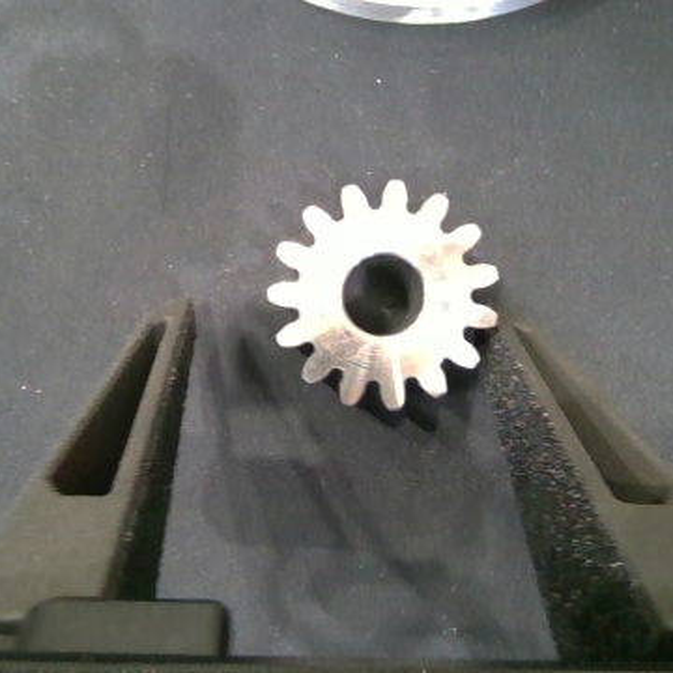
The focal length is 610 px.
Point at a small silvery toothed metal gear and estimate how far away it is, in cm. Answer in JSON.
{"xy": [378, 296], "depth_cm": 13.3}
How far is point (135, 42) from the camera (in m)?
0.14
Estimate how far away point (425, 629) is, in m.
0.14
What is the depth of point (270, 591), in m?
0.14
